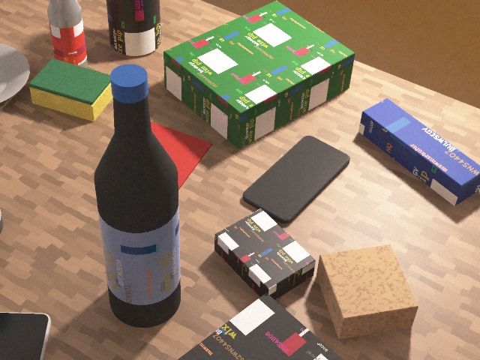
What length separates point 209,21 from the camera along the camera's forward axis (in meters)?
1.240

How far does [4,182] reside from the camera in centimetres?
98.8

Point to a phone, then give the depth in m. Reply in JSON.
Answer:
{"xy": [296, 179], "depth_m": 0.999}

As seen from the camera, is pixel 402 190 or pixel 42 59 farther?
pixel 42 59

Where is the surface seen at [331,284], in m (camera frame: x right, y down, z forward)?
(0.096, 0.109, 0.851)

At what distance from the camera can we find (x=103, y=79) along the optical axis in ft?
3.538

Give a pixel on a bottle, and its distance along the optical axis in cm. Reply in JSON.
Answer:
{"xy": [138, 209], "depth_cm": 72.1}

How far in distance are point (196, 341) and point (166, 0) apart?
62.7cm

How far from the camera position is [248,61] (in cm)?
107.4

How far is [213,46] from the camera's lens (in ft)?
3.588

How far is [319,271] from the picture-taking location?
2.914ft

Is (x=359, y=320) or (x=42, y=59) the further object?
(x=42, y=59)

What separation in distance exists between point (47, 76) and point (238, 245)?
1.229 ft

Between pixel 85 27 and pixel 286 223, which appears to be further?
pixel 85 27

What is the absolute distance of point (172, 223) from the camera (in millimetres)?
761

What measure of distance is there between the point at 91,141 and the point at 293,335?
388mm

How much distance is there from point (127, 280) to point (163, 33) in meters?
0.524

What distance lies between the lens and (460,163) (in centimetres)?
98.9

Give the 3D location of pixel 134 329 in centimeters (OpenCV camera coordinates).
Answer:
(-10.9, 15.5, 84.8)
